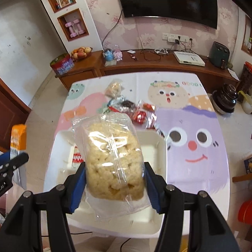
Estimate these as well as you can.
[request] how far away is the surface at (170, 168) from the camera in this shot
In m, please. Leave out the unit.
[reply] 0.306
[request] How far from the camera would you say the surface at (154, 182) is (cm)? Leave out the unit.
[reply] 8.3
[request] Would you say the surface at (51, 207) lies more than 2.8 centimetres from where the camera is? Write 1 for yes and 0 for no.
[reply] 1
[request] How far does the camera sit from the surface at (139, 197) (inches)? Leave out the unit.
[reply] 3.8
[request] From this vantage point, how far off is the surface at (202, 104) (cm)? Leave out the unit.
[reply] 39.7
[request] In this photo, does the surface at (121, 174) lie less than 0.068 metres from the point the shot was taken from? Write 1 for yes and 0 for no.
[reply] 0
